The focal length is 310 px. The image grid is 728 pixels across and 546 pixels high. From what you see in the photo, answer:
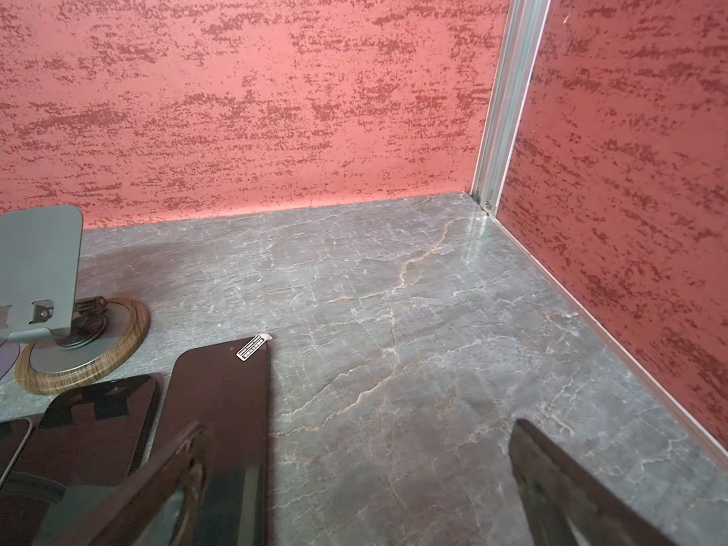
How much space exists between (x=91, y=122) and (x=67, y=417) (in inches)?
12.93

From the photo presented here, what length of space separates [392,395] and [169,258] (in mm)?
293

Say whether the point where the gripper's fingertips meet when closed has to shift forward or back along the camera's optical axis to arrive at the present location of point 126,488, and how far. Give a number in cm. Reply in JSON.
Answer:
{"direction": "back", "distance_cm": 2.6}

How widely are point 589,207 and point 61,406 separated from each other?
0.49m

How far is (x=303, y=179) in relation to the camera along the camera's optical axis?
0.45m

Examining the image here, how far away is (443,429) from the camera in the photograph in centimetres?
20.8

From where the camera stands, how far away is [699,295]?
249 millimetres

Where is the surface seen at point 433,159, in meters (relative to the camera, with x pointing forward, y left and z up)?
(0.466, -0.105, 0.162)

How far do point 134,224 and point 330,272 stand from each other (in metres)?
0.33

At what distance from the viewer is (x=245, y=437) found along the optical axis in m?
0.20

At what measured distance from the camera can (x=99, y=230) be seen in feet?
1.30

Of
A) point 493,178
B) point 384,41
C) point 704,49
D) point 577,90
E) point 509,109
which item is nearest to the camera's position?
point 704,49

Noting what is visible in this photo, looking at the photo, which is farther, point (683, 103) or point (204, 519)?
point (683, 103)

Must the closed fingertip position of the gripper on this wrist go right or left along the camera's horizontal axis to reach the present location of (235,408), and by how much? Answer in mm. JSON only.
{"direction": "left", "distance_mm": 84}

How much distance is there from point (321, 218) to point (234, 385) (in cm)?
24.4

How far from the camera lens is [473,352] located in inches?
9.98

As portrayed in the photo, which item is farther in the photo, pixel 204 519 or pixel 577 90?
pixel 577 90

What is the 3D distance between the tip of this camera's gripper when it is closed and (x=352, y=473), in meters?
0.11

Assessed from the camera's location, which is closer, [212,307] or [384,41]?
[212,307]

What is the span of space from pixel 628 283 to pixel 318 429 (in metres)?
0.31

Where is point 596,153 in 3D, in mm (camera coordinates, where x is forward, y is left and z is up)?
(319, -237, 115)

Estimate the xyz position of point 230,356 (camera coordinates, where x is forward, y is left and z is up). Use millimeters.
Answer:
(240, 105, -61)

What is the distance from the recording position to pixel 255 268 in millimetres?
336

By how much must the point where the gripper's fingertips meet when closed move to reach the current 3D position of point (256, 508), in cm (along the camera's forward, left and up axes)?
(7.3, 5.5, -7.2)

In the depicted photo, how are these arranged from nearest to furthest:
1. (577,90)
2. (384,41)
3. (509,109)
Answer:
(577,90) → (384,41) → (509,109)

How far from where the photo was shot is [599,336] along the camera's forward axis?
0.26 m

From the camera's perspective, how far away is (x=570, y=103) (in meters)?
0.34
